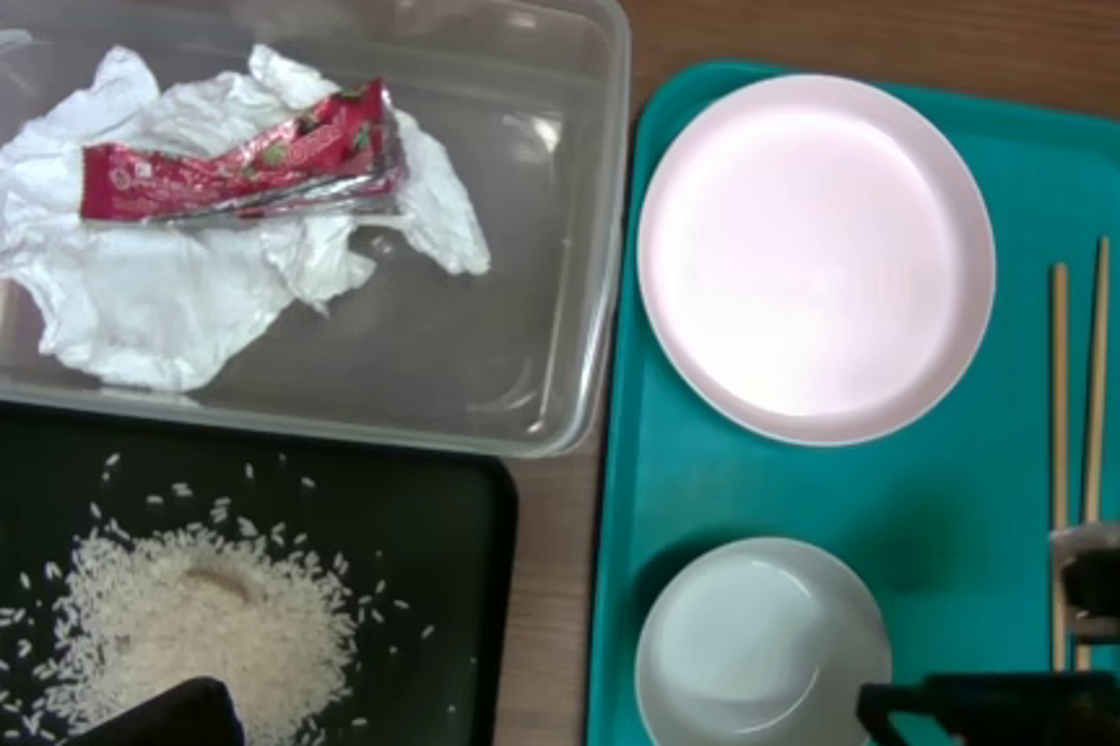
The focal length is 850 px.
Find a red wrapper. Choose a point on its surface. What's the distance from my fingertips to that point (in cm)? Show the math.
Where the fingertips would meet: at (641, 728), depth ≈ 9.5 cm
Red wrapper: at (240, 159), depth ≈ 35.9 cm
Forward = object depth − fingertip depth = 35.9 − 9.5 = 26.4 cm
Right of the fingertips ≈ -17.4 cm
Down from the fingertips ≈ -14.9 cm
Straight-line distance = √(forward² + right² + down²) = √(26.4² + (-17.4)² + (-14.9)²) = 35.0 cm
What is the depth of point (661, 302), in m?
0.418
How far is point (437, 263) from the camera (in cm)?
41.1
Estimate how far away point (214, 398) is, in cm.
39.2
